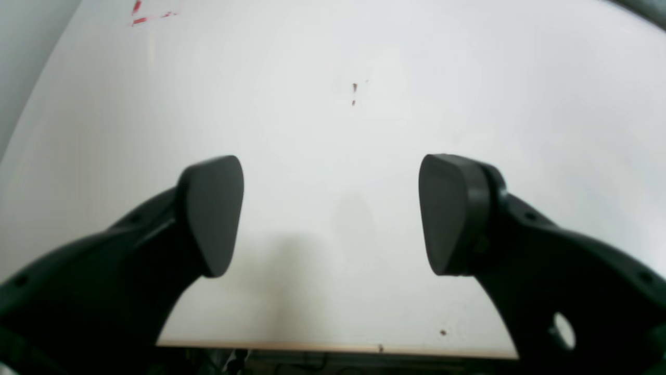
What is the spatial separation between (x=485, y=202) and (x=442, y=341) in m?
0.126

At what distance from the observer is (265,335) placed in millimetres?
191

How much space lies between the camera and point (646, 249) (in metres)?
0.152

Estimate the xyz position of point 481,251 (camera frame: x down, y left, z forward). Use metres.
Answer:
(0.017, -0.039, 0.077)

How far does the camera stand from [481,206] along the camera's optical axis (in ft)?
0.235

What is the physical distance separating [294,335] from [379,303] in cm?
6.0

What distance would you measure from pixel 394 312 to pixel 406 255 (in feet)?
0.116

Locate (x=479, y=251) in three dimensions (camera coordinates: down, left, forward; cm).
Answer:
(1.7, -3.9, 7.7)

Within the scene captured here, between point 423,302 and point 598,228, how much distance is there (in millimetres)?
109

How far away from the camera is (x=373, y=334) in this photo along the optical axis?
17.4cm

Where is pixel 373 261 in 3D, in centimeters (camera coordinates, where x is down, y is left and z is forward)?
(4.7, -2.3, 18.7)

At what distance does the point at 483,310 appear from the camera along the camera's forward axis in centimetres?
16.3

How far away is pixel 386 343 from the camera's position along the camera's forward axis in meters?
0.171

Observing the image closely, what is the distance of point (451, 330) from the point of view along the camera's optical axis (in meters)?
0.163

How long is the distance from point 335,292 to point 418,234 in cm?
6.7

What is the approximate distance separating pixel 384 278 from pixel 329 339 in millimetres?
52

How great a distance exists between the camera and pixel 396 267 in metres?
0.182

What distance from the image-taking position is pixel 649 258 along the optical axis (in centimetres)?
15.1
